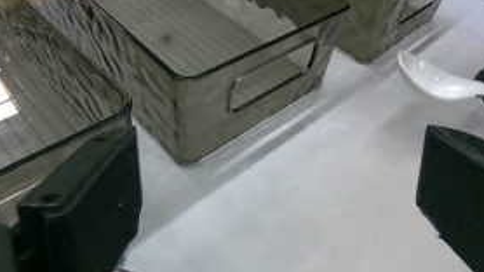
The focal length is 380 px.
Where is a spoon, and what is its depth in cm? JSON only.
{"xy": [444, 86], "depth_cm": 27.9}
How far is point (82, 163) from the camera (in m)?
0.075
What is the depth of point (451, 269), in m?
0.223
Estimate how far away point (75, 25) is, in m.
0.284
